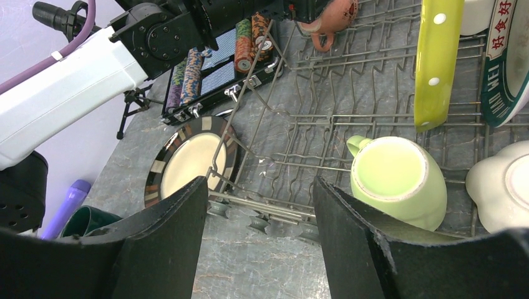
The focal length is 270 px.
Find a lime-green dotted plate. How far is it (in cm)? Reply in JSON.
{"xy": [441, 12], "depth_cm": 18.5}
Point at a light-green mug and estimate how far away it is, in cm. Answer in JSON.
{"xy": [397, 180], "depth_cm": 20.9}
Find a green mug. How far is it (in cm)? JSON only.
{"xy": [88, 219], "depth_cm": 51.4}
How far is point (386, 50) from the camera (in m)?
0.407
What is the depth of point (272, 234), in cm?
36.9
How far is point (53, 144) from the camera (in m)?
0.690
